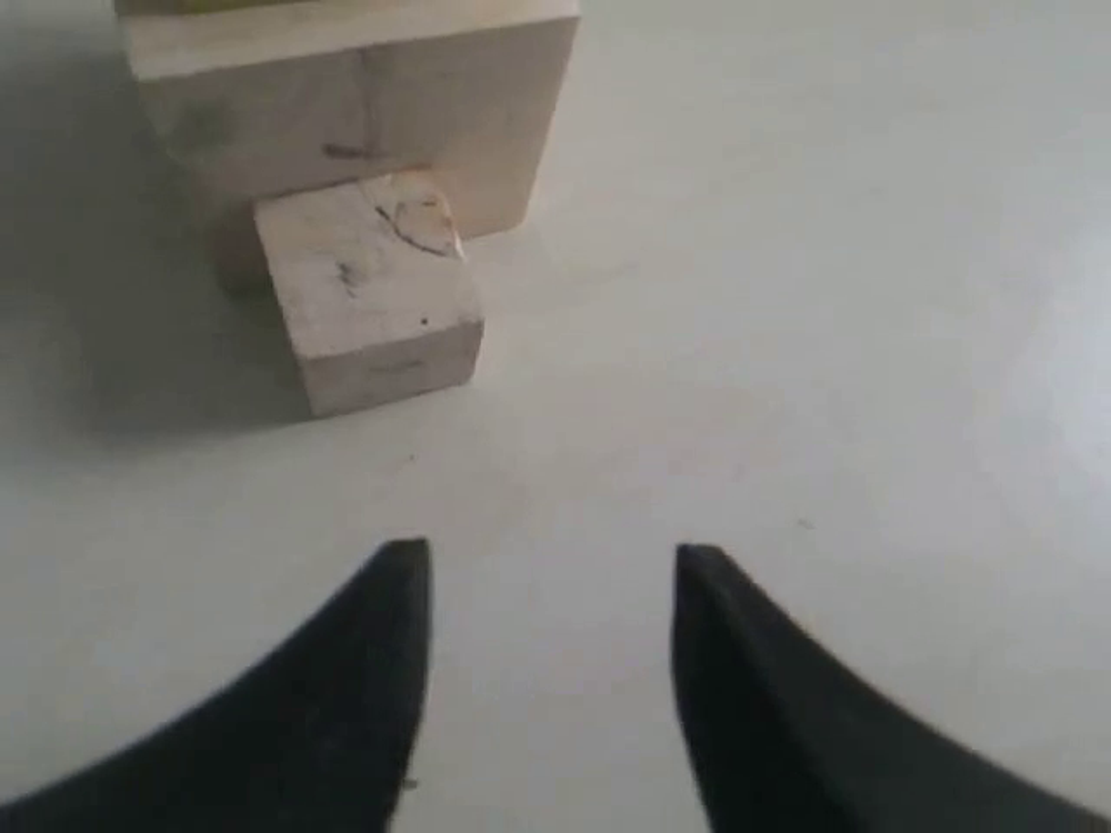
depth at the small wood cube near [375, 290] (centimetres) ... 18
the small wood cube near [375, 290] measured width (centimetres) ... 4
